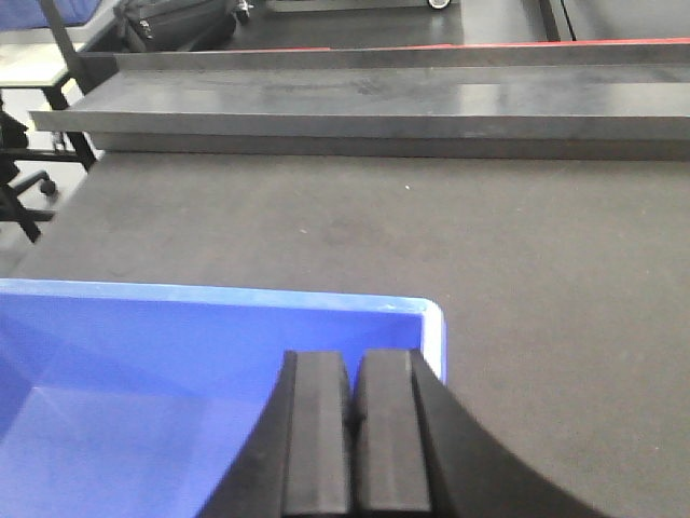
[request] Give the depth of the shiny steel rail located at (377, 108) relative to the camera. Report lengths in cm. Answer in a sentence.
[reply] The shiny steel rail located at (377, 108) has a depth from the camera of 91.0 centimeters.
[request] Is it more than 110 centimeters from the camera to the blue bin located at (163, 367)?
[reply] no
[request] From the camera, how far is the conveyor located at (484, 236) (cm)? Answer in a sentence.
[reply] As far as I can tell, the conveyor located at (484, 236) is 74.0 centimeters from the camera.
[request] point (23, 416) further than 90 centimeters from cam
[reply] no
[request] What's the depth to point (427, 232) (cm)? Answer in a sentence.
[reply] The z-distance from the camera to point (427, 232) is 75.3 centimeters.
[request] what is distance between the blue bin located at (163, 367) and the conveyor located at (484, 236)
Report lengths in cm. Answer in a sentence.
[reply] The blue bin located at (163, 367) and the conveyor located at (484, 236) are 44.5 centimeters apart.
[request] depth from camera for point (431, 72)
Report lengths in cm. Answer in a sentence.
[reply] Point (431, 72) appears at a camera distance of 97.9 centimeters.
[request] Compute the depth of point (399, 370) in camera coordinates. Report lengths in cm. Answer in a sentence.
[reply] Point (399, 370) lies at roughly 10.2 centimeters from the camera.
